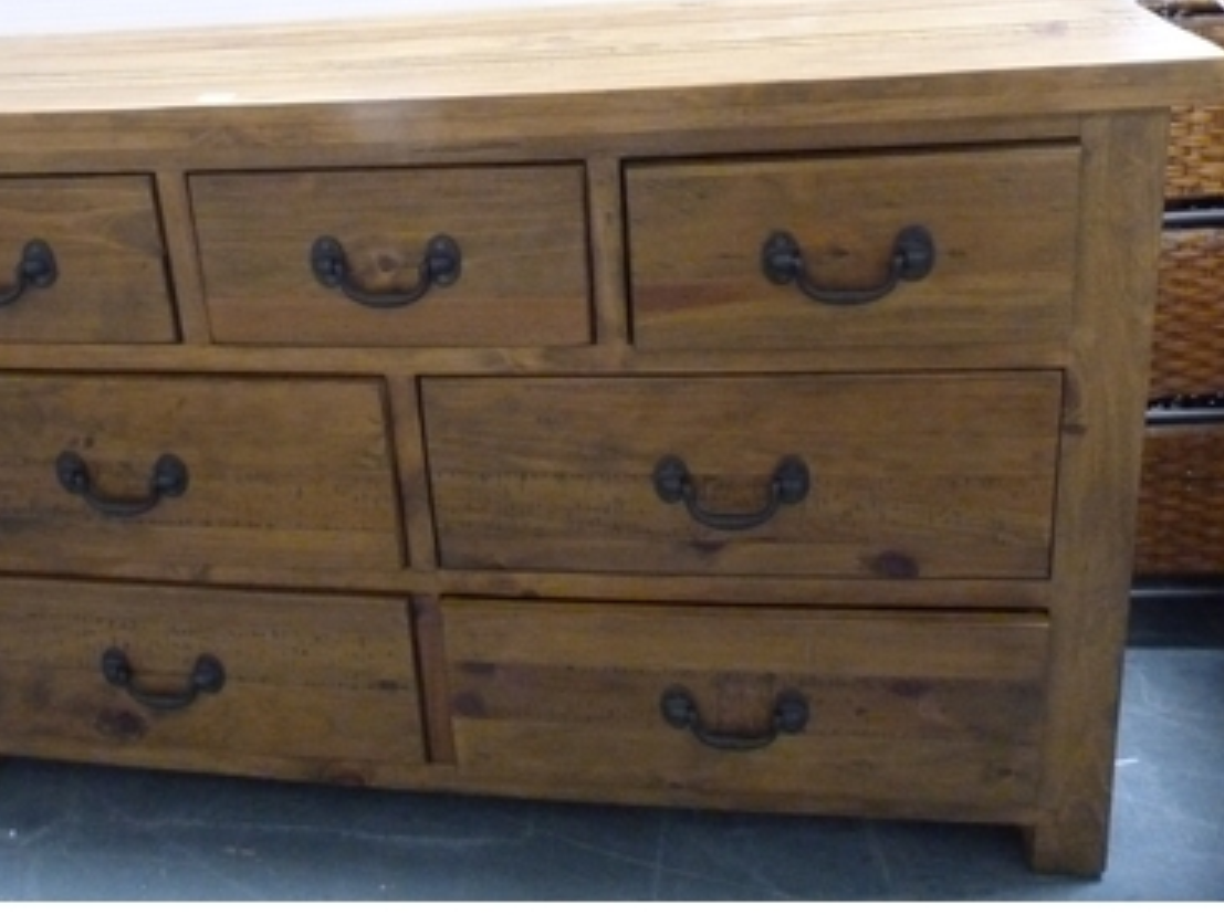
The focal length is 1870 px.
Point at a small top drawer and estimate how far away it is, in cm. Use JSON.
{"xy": [857, 253], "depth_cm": 173.0}
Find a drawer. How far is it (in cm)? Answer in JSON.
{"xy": [748, 472], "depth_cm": 183.4}
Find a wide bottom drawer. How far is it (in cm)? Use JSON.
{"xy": [751, 707], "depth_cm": 192.3}
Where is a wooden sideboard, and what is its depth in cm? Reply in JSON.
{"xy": [509, 389], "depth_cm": 184.8}
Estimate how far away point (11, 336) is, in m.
1.936
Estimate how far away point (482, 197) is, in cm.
177.2
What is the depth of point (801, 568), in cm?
185.9
